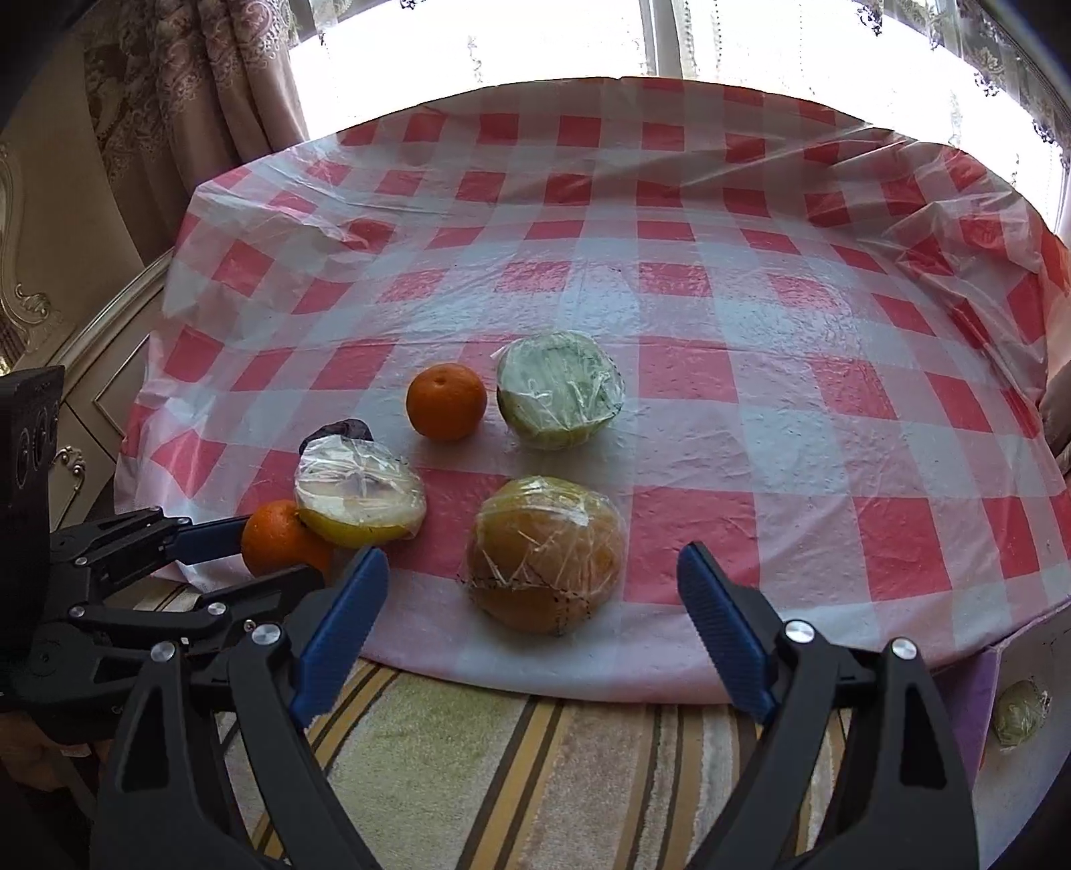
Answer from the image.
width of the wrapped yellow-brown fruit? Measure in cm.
5.7cm
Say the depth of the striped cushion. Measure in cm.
10.0cm
